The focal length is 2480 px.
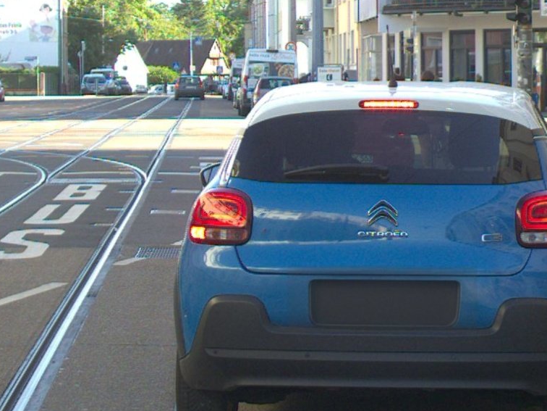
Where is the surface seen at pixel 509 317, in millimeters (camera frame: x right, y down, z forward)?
(872, 413, 9195)

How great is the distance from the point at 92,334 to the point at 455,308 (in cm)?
526

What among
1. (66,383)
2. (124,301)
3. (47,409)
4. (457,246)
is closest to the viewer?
(457,246)

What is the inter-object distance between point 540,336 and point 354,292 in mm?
706

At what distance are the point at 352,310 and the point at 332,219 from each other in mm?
352

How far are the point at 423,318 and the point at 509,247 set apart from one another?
16.5 inches

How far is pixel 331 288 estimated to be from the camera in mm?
9320

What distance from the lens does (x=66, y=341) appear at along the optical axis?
14061 millimetres

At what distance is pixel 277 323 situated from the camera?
30.4 ft

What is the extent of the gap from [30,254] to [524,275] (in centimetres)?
1158

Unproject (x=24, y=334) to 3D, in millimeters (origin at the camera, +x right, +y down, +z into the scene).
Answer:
(-1420, 730, 14262)

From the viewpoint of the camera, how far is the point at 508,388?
30.2 feet

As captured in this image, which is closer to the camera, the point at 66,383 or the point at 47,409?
the point at 47,409

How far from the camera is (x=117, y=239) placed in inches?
886

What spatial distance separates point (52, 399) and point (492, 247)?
293 cm

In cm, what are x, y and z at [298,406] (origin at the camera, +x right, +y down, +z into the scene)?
(10, 81, 1015)

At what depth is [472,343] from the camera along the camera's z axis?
9.24m

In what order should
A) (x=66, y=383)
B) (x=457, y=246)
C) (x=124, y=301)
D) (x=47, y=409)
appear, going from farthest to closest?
1. (x=124, y=301)
2. (x=66, y=383)
3. (x=47, y=409)
4. (x=457, y=246)

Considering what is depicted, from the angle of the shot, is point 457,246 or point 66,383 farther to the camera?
point 66,383

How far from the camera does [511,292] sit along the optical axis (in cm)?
925

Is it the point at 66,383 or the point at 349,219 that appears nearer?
the point at 349,219

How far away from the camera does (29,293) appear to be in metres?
16.7

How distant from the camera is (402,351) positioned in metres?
9.20
